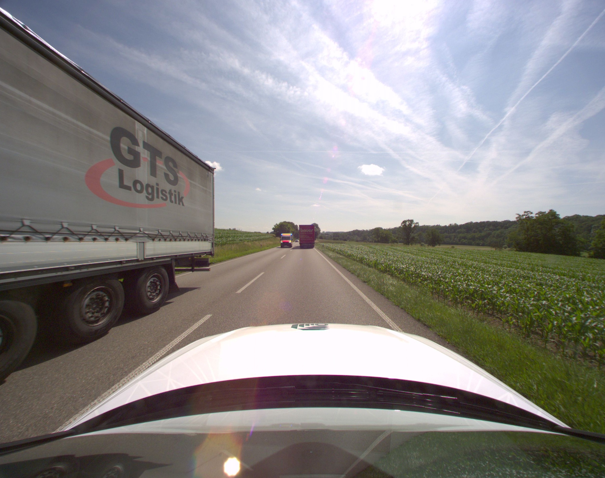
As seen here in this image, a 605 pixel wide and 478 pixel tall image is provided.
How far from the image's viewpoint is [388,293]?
5.99 meters

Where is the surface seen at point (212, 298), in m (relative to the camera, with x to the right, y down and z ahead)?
(-2.47, 1.58, 5.94)

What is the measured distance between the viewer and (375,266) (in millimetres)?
15809

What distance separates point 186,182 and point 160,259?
236cm

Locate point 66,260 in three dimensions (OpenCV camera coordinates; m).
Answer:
(-3.15, 0.30, 2.96)

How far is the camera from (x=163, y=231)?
5.10 meters

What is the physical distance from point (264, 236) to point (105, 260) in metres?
72.5

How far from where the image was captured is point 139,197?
4.41 meters

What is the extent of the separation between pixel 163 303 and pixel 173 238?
1.61m

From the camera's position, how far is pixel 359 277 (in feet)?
28.9

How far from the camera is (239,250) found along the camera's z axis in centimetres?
2666

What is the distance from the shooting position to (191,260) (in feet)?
21.2

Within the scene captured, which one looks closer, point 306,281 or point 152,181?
point 152,181

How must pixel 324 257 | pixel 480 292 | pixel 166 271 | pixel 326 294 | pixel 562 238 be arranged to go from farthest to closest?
1. pixel 562 238
2. pixel 324 257
3. pixel 480 292
4. pixel 326 294
5. pixel 166 271

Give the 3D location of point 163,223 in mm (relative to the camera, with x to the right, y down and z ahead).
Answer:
(-3238, -312, 5107)

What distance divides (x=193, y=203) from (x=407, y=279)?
385 inches

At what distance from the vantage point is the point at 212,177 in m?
7.89

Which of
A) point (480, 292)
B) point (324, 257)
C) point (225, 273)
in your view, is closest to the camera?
point (480, 292)

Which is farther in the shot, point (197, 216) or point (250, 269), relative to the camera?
point (250, 269)

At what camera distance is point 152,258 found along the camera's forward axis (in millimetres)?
4731

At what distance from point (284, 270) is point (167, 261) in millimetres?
6350

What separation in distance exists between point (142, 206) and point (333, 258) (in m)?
13.7

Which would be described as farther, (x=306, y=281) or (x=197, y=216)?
(x=306, y=281)
